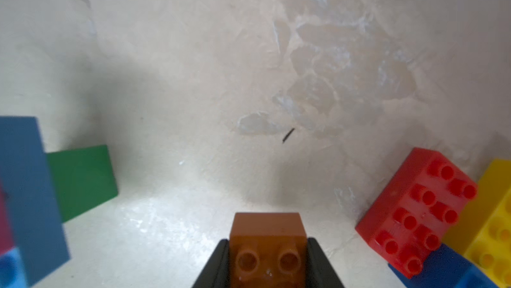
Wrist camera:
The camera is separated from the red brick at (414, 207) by 12.5cm.
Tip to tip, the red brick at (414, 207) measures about 6.2cm.
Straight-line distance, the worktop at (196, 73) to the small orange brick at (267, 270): 10.9cm.
